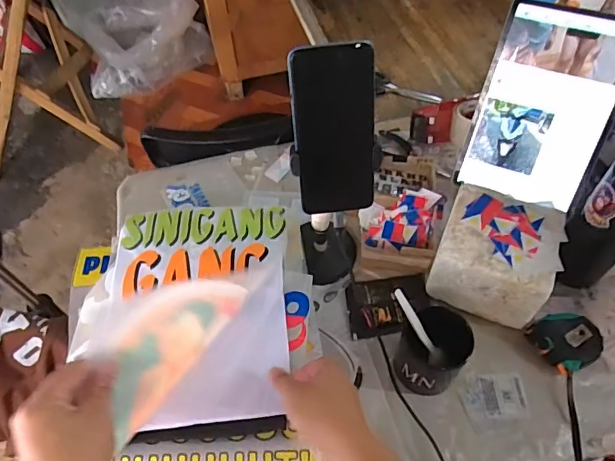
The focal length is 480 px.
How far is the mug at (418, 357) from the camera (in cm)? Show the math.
Edges: (433, 305), (433, 395)
True size parallel to the image plane: about 11.2 cm
Size in pixels = 395 - 305 = 90 px
Depth = focal length * true size / size in pixels = 480 * 11.2 / 90 = 59.7 cm
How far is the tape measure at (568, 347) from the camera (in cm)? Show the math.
Edges: (546, 315), (590, 364)
True size parallel to the image plane: about 8.6 cm
Size in pixels = sqrt((590 - 546)^2 + (364 - 315)^2) = 66 px
Depth = focal length * true size / size in pixels = 480 * 8.6 / 66 = 62.5 cm
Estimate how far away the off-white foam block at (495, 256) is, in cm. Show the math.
Edges: (520, 201), (478, 316)
True size parallel to the image plane: about 16.8 cm
Size in pixels = sqrt((520 - 478)^2 + (316 - 201)^2) = 122 px
Depth = focal length * true size / size in pixels = 480 * 16.8 / 122 = 66.1 cm
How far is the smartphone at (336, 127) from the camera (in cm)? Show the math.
Edges: (329, 44), (344, 211)
True size parallel to the image plane: about 16.0 cm
Size in pixels = sqrt((344 - 329)^2 + (211 - 44)^2) = 168 px
Depth = focal length * true size / size in pixels = 480 * 16.0 / 168 = 45.7 cm
